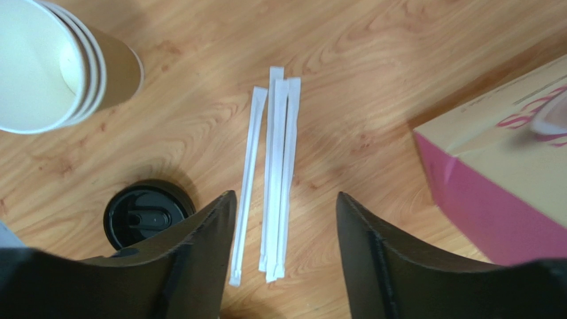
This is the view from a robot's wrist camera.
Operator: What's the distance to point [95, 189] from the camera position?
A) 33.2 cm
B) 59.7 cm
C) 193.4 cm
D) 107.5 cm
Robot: A
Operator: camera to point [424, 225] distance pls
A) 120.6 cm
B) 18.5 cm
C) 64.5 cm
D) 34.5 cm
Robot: D
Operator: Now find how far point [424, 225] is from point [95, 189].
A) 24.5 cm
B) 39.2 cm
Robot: B
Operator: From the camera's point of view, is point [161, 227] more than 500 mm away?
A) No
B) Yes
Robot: A
